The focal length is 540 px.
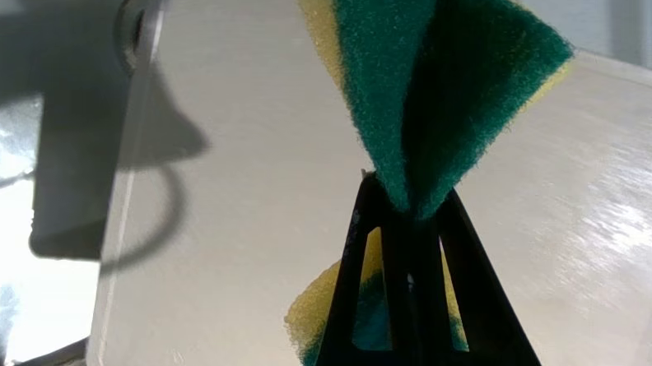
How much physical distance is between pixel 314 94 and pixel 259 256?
0.093m

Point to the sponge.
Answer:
(431, 70)

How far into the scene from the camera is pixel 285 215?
0.970ft

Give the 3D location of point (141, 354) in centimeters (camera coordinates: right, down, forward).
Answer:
(-10.3, 9.6, 30.1)

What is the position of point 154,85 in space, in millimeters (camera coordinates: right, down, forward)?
(-89, -50, 288)

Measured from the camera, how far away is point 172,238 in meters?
0.295

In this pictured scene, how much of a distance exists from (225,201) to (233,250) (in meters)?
0.027

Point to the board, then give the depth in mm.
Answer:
(225, 193), 294 mm

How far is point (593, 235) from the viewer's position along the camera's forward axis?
0.297 m

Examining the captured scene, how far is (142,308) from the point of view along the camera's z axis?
0.979 ft

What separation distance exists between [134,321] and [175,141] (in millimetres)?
102

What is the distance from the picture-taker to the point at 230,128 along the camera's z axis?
11.50 inches

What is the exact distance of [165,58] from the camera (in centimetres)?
28.7

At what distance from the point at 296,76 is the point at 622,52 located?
48.0 centimetres

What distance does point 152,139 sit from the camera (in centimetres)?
29.1

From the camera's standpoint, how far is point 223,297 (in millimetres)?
298
